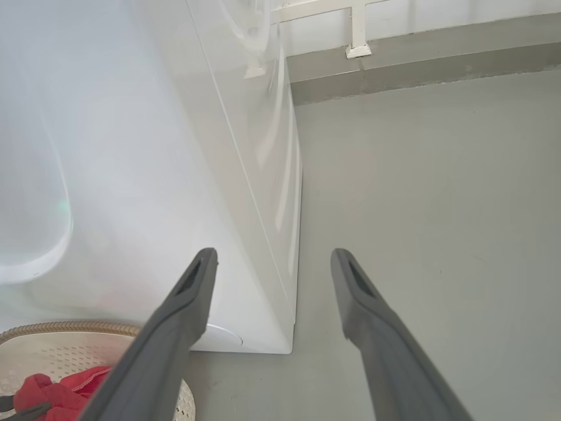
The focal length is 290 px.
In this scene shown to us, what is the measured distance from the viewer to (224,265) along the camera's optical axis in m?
0.232

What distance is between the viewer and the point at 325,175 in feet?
2.260

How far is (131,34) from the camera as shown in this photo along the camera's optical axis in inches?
4.63

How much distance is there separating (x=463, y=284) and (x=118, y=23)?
505 millimetres

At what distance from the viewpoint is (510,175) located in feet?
1.906

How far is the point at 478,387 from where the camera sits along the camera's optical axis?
0.335 metres

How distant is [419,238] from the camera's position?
0.511 m

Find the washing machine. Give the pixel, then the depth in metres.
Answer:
[135, 175], 0.170 metres

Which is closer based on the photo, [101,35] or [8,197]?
[101,35]

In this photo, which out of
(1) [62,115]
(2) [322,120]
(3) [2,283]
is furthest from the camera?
(2) [322,120]

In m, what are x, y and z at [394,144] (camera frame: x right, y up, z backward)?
(0.276, 0.160, -0.727)

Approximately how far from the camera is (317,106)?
954 mm

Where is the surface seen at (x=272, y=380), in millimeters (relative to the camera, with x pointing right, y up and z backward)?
(-12, -238, -379)

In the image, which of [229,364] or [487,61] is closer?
[229,364]

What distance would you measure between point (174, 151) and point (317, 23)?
3.504 feet

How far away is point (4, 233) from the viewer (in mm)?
256

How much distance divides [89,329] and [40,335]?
84mm

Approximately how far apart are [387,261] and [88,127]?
0.462 metres
